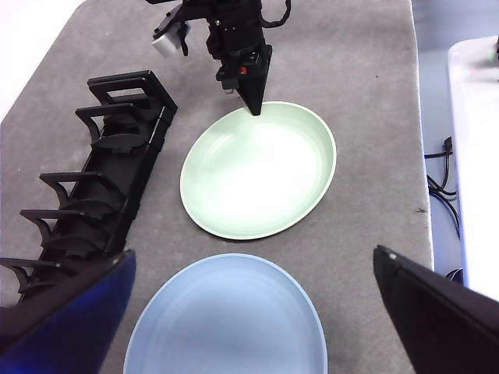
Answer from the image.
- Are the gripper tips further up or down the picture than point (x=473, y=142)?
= Down.
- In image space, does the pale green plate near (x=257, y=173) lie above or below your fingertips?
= Above.
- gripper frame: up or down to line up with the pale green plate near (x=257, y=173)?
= Down.
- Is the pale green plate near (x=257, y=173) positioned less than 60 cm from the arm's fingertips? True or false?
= True.
